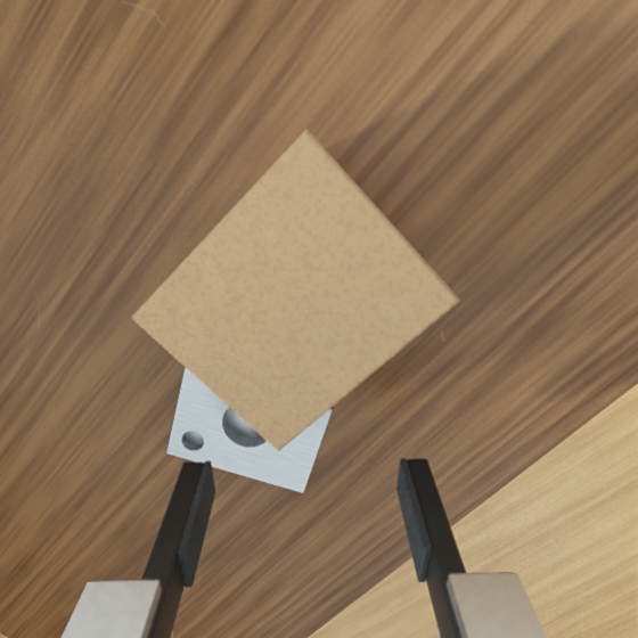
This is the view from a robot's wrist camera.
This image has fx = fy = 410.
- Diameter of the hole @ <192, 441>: 1.0 cm
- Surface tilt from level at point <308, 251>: 0°
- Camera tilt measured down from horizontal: 73°
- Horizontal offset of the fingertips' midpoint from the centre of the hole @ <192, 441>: 5.2 cm
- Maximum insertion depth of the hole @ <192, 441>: 0.5 cm
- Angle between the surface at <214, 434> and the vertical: 90°
